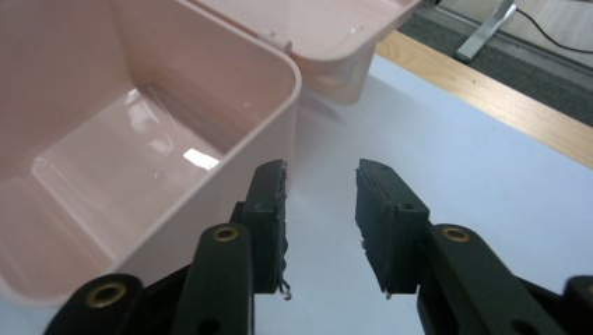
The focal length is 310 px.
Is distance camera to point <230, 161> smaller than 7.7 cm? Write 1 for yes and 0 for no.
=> 0
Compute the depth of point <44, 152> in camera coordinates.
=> It's roughly 28.1 cm from the lens.
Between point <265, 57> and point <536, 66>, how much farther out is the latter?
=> Depth difference is 108.9 cm.
